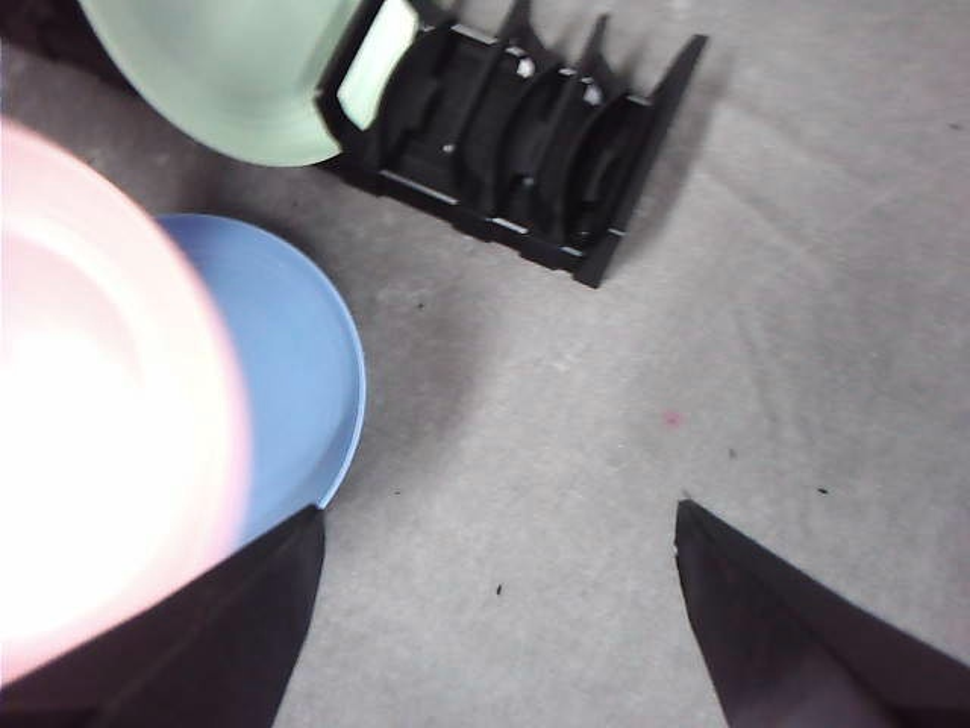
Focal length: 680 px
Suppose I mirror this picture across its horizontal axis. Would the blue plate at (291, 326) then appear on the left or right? left
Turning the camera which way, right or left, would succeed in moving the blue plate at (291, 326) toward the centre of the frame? left
